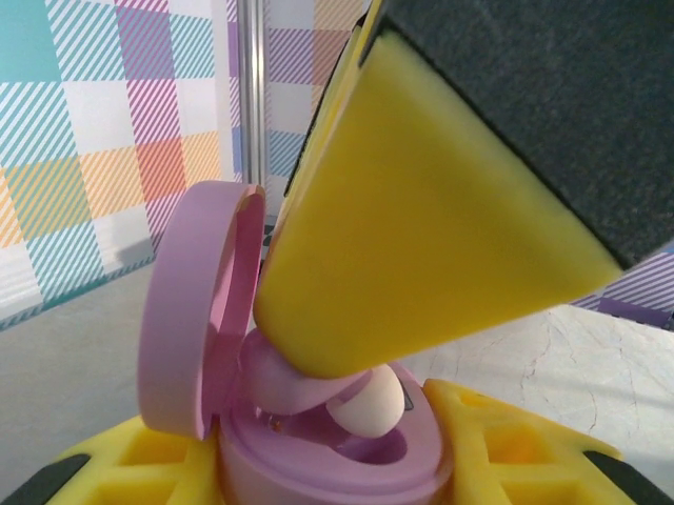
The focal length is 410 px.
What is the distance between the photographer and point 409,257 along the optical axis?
0.133 ft

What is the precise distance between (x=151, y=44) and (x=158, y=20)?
1.45 inches

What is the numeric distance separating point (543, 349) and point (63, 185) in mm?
621

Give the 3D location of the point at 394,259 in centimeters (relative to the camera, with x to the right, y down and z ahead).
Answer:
(0.6, 0.1, 4.1)

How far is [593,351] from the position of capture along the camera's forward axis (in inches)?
18.92

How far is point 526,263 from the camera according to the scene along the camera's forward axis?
0.123ft

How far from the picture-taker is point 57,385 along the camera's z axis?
39.0cm

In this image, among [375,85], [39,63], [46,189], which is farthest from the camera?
[46,189]

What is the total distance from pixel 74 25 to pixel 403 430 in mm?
608

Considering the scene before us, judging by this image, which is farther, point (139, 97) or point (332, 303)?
point (139, 97)

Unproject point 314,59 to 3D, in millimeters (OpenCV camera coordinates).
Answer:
(-29, -337, 713)

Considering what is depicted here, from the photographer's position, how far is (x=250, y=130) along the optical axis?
79.4cm

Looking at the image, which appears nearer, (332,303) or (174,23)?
(332,303)

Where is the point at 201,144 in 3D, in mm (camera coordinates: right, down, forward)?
(-225, -190, 717)

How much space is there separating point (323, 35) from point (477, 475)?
0.750 meters

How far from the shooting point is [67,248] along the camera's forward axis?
21.29 inches

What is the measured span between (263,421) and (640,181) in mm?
56

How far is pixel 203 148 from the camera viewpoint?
72.2 centimetres

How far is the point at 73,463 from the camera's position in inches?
2.28

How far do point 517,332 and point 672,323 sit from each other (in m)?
0.269

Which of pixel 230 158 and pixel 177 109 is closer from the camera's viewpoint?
pixel 177 109

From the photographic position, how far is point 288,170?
2.689 ft

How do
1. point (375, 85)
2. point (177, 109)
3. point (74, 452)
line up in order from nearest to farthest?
point (375, 85), point (74, 452), point (177, 109)
